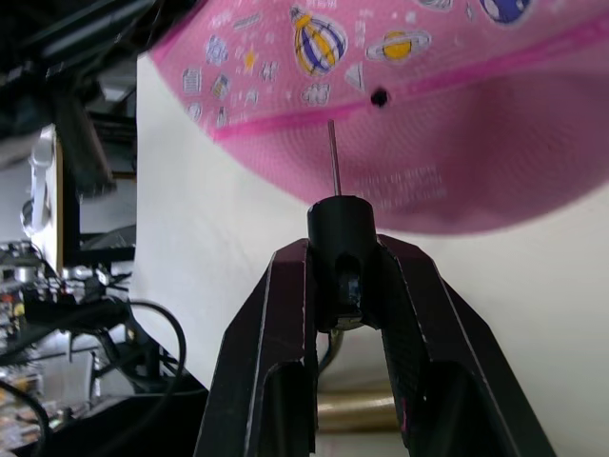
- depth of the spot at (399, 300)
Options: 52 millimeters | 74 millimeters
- 74 millimeters
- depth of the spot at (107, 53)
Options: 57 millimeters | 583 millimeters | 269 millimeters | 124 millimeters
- 124 millimeters
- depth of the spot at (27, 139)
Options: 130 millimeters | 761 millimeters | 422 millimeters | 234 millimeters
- 130 millimeters
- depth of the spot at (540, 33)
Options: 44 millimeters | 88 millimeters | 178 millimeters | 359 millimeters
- 88 millimeters
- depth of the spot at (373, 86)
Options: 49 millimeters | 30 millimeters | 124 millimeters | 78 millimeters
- 124 millimeters
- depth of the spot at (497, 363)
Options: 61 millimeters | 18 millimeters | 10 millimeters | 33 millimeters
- 61 millimeters
